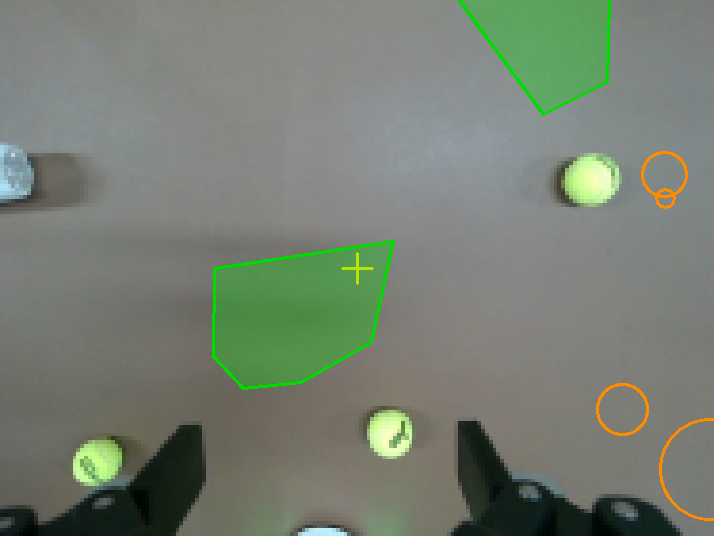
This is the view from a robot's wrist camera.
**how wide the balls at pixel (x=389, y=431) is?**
approximately 69 millimeters

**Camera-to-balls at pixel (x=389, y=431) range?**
approximately 624 millimeters

